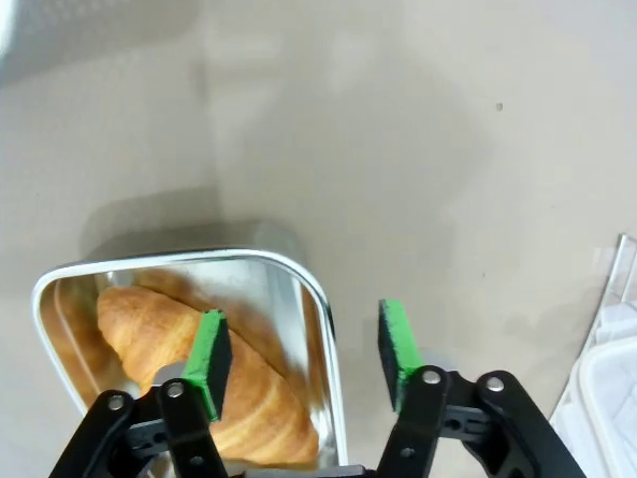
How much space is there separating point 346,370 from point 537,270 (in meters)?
0.115

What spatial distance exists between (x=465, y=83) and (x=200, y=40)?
4.47 inches

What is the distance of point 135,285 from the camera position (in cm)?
17.3

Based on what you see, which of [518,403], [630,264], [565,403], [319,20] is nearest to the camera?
[518,403]

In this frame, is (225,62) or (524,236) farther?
(524,236)

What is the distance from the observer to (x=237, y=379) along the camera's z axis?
6.66 inches

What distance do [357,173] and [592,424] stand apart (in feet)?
0.517

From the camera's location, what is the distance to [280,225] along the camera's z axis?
0.171 meters

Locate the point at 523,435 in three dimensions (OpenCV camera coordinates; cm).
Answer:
(4.9, 4.7, 7.6)

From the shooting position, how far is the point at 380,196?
6.61 inches

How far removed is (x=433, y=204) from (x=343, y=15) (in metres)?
0.091

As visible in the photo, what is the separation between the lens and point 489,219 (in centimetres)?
17.4

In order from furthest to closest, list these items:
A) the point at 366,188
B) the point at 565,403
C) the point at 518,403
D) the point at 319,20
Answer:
the point at 565,403 → the point at 366,188 → the point at 319,20 → the point at 518,403

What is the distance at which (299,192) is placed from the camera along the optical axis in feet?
0.545

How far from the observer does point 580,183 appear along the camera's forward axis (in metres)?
0.169

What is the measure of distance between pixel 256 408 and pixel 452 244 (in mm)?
121

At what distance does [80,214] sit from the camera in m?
0.165

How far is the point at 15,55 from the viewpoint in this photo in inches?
5.29

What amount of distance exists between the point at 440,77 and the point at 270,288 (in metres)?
0.119

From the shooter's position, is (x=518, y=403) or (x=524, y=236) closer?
(x=518, y=403)

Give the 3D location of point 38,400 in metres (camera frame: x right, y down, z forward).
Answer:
(-0.201, 0.115, 0.212)

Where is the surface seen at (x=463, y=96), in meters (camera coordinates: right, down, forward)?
(0.063, -0.062, 0.154)

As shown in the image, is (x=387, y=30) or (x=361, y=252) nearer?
(x=387, y=30)
